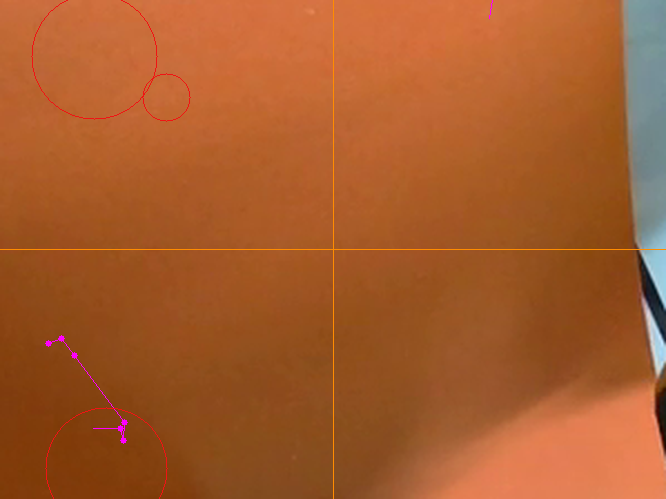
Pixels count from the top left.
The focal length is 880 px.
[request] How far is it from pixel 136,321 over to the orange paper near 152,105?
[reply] Approximately 0.024 m.
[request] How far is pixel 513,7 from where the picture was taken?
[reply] Approximately 0.134 m.
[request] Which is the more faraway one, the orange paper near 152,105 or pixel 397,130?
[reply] Pixel 397,130.
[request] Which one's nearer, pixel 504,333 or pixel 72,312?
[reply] Pixel 72,312.
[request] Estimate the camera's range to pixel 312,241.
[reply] Approximately 0.112 m.
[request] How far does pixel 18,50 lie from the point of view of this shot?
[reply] Approximately 0.091 m.
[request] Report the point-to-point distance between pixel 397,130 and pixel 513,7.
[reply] Approximately 0.031 m.
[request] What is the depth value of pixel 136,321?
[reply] Approximately 0.097 m.
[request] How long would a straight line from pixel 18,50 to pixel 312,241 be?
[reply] Approximately 0.041 m.
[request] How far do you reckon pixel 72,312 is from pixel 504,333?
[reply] Approximately 0.067 m.
